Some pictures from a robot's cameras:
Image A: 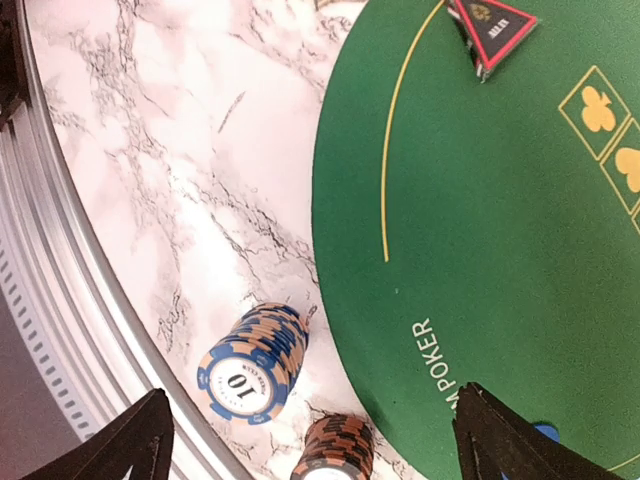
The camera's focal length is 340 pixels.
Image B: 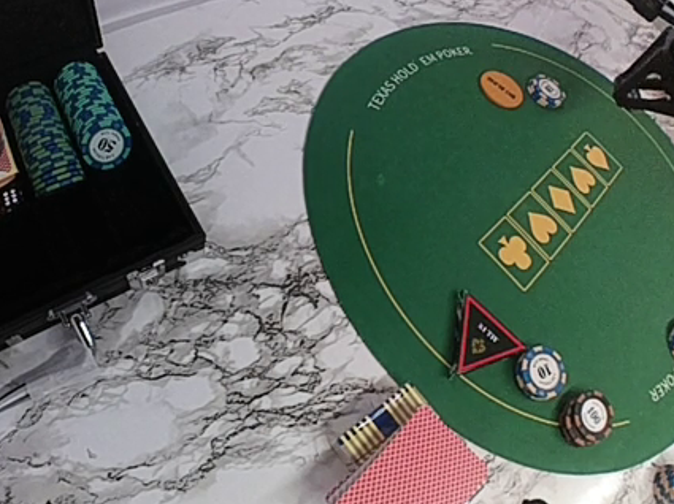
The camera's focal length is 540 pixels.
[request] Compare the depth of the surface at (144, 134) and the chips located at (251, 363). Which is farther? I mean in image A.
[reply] the surface at (144, 134)
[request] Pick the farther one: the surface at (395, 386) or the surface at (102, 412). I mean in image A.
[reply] the surface at (102, 412)
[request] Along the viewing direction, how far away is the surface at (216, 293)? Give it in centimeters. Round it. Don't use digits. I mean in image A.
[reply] nineteen centimetres
